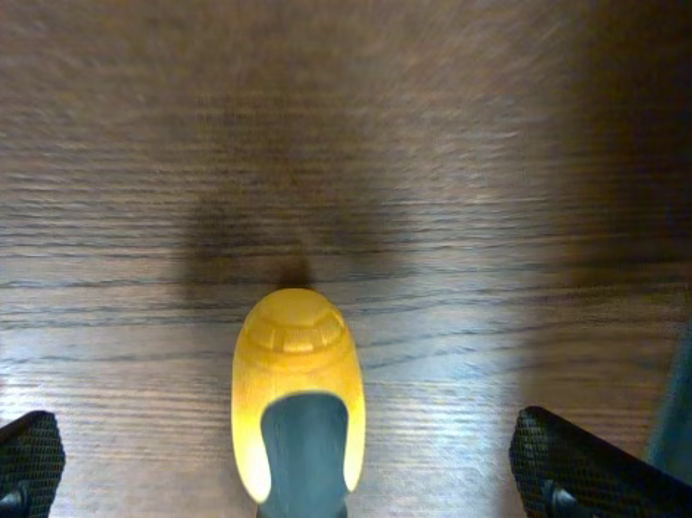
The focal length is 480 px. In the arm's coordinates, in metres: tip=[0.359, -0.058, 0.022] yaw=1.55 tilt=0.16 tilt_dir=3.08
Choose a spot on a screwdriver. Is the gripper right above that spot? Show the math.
Screwdriver: at (299, 412)
Spot straight below the gripper: (285, 430)
Error right in the picture ≈ 0.002 m
Error up in the picture ≈ 0.004 m
Picture right, in the arm's axes = (cos(yaw), sin(yaw)) = (cos(1.55), sin(1.55)) = (0.021, 1.000)
Picture up, in the arm's axes = (-sin(yaw), cos(yaw)) = (-1.000, 0.021)
Move = error right · picture right + error up · picture up = 0.002 · (0.021, 1.000) + 0.004 · (-1.000, 0.021) = (-0.004, 0.002) m
New position = tip + move = (0.359, -0.058) + (-0.004, 0.002) = (0.355, -0.056) m
Distance to move = √((-0.004)² + 0.002²) = 0.004 m
Lined up (within 0.02 m)? 0.004 < 0.02, so yes
